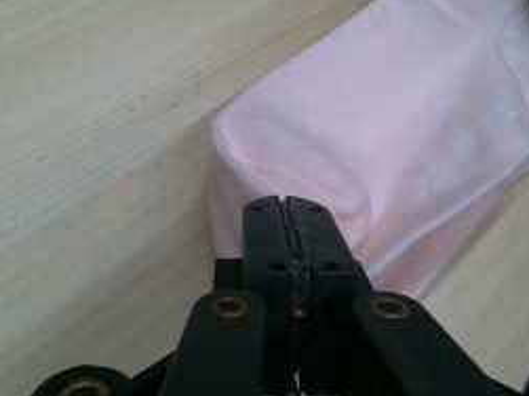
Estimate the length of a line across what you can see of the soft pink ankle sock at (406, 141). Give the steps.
Real size ≈ 8.3 cm
Opposite edges: (327, 35), (471, 229)
Apparent size = sqrt((471 - 327)^2 + (229 - 35)^2) = 242 px
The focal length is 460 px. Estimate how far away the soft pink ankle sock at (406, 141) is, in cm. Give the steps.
Distance = focal length * real size / apparent size = 460 * 8.3 / 242 = 15.8 cm
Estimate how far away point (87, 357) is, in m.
0.120
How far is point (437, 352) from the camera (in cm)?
6.1
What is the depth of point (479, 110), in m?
0.161
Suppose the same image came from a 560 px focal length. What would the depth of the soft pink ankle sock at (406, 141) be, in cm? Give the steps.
Distance = focal length * real size / apparent size = 560 * 8.3 / 242 = 19.2 cm
